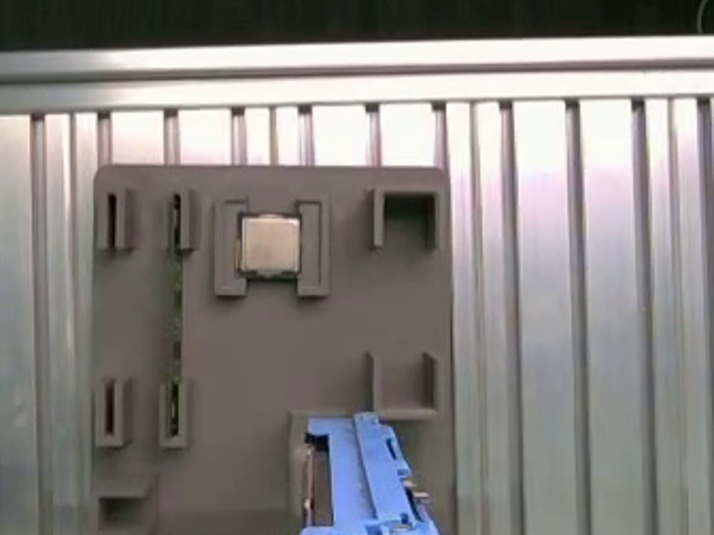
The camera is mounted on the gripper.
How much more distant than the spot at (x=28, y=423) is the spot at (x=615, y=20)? The gap is 0.868 m.
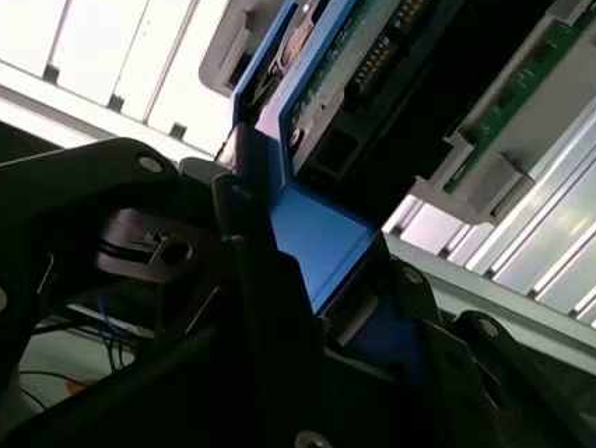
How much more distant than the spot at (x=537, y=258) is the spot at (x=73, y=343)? The gap is 0.920 m.
